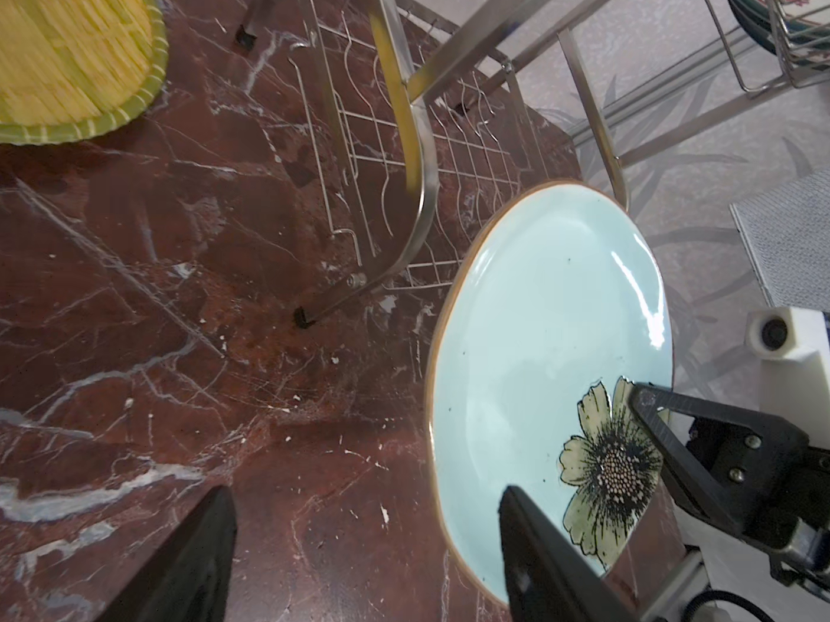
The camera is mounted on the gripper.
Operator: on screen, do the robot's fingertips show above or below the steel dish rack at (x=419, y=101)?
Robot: below
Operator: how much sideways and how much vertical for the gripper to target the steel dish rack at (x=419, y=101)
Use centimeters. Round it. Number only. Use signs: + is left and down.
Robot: -3, -7
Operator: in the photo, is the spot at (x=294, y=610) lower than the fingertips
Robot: yes
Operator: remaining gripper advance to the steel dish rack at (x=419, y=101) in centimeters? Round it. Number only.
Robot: 15
